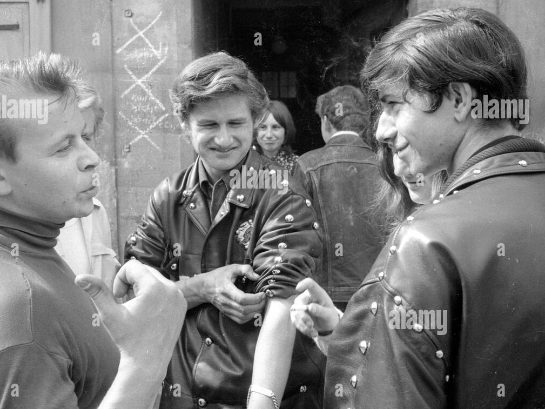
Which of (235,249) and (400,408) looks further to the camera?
(235,249)

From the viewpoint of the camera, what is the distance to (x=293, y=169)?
4.35m

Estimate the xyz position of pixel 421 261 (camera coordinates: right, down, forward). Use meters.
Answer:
(0.26, 0.10, 1.32)

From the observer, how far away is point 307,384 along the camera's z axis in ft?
7.54

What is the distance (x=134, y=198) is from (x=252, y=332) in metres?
3.00

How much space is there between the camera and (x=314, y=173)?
164 inches

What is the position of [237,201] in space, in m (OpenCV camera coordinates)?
(-0.11, -0.01, 2.37)

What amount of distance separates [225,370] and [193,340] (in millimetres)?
157

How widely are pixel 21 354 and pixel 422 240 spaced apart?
2.37 feet

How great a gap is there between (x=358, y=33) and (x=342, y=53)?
0.51 m

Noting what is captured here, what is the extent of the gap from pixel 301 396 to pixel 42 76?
4.13ft

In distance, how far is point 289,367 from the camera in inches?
87.7

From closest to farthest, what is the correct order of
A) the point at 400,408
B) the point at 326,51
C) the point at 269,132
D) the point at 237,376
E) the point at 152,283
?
1. the point at 400,408
2. the point at 152,283
3. the point at 237,376
4. the point at 269,132
5. the point at 326,51

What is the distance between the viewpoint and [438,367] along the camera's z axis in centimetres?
132

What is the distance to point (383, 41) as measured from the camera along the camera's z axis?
165 cm

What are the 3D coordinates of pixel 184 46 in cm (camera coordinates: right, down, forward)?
(-60, -109, 512)

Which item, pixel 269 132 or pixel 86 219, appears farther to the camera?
pixel 269 132

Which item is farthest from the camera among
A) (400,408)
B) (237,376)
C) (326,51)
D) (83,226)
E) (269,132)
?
(326,51)

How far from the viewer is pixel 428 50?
1.54 meters

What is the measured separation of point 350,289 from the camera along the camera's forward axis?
4125 millimetres

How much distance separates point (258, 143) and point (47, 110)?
335 cm

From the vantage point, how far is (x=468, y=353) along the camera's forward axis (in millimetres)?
1328

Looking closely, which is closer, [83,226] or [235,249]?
[235,249]
